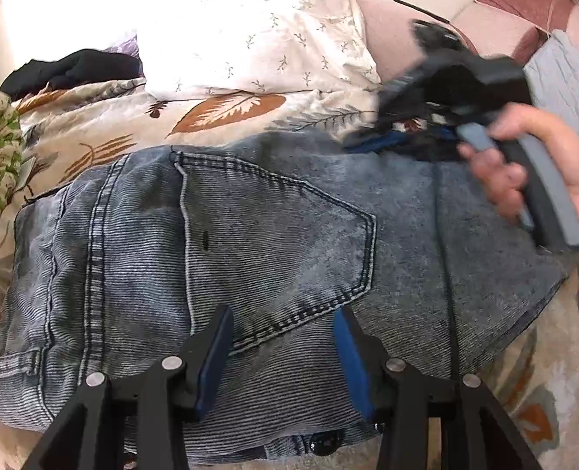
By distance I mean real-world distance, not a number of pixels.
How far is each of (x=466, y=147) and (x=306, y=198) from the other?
0.380 ft

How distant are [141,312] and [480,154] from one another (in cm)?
20.8

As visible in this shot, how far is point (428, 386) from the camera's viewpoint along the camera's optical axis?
0.212 feet

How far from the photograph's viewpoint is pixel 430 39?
5.65 inches

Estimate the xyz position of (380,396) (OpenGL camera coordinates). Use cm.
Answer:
(2.7, -4.6, -6.3)

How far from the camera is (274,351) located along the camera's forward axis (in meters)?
0.10

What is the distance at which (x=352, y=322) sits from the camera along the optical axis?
9.9cm

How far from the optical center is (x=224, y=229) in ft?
0.44

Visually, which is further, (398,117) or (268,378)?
(398,117)

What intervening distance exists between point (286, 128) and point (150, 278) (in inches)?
9.15

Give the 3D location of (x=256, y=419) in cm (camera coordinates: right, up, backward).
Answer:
(-1.1, -6.4, -7.6)

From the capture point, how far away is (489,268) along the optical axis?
0.15 metres

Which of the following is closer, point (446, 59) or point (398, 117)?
point (446, 59)

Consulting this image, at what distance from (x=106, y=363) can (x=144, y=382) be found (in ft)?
0.15

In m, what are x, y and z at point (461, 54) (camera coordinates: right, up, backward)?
(0.115, 0.120, -0.119)

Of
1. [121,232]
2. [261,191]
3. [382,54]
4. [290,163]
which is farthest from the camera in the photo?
[382,54]

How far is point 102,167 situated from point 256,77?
0.27 meters

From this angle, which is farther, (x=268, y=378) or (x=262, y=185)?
(x=262, y=185)

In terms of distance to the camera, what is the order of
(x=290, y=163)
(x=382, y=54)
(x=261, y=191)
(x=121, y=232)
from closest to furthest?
(x=121, y=232) → (x=261, y=191) → (x=290, y=163) → (x=382, y=54)

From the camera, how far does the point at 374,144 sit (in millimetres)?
221

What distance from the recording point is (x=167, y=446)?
0.04m

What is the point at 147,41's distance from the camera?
0.940 feet

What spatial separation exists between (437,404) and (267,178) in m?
0.15
